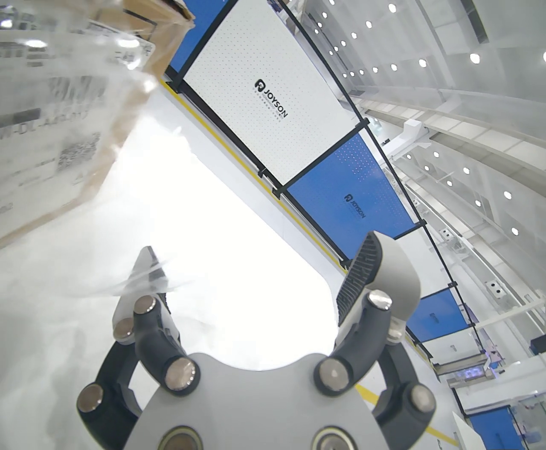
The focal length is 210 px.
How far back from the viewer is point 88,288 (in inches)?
5.82

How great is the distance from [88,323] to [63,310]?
0.018 meters

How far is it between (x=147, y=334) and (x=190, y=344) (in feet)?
0.441

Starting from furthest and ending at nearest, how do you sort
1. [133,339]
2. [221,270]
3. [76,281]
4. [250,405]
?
[221,270] > [76,281] > [133,339] > [250,405]

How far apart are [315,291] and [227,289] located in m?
0.208

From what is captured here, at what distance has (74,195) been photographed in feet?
0.479

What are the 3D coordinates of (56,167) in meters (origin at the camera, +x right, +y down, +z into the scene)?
(-0.115, -0.035, 0.107)

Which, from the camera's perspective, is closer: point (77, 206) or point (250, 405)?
point (250, 405)

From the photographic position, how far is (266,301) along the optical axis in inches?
11.02

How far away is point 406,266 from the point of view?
0.266 ft

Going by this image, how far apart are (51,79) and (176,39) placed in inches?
2.63

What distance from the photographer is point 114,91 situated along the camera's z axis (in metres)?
0.099

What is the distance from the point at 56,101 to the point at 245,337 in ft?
0.781

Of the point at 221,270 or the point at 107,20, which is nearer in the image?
the point at 107,20

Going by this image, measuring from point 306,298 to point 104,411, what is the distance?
327mm

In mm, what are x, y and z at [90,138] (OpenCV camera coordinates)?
(-101, -53, 113)

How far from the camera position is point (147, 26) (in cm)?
8.2

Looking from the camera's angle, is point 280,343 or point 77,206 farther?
point 280,343

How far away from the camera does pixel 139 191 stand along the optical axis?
0.719ft

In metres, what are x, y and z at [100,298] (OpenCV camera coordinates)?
(-0.123, 0.051, 0.151)

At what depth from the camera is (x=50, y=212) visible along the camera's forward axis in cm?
13.6

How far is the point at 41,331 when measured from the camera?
0.389 feet

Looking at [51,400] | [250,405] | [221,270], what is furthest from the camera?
[221,270]
